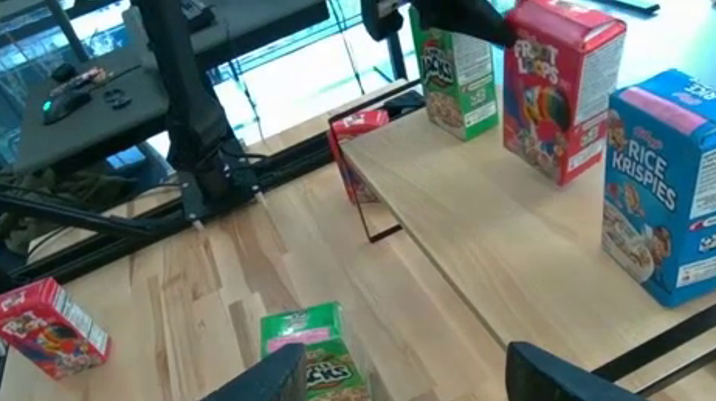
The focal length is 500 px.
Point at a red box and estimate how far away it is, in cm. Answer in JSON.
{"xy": [563, 61], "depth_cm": 33.0}
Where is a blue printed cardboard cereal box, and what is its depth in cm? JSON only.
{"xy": [690, 138], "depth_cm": 23.9}
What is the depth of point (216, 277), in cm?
70.2
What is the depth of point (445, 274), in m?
0.393
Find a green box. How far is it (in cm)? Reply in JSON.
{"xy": [453, 53], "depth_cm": 44.9}
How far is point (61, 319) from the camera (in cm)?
58.1
